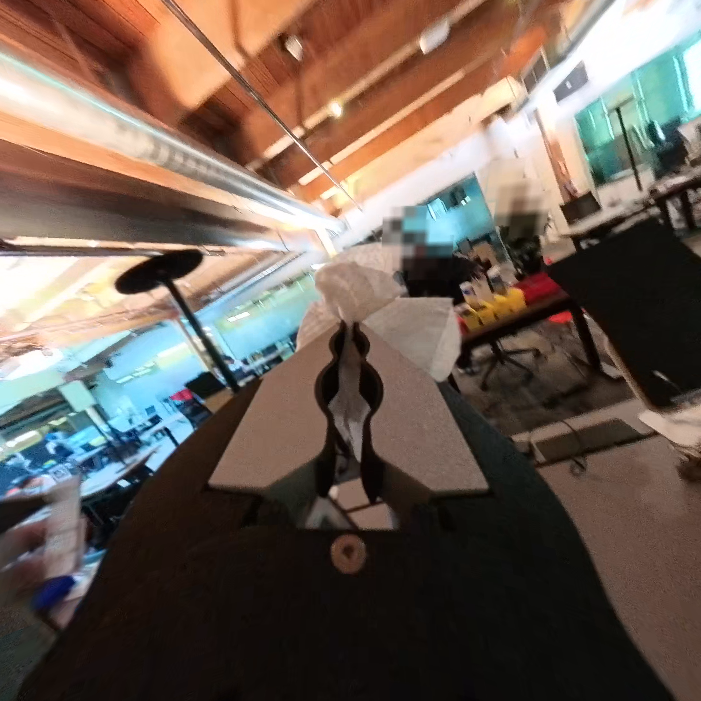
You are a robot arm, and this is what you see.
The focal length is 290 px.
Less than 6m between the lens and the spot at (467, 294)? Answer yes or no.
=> yes
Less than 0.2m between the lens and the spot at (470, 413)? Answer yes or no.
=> yes
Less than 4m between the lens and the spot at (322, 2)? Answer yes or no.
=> yes
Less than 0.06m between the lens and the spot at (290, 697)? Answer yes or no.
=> yes
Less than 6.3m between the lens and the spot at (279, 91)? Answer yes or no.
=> yes
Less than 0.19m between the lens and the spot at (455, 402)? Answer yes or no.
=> yes
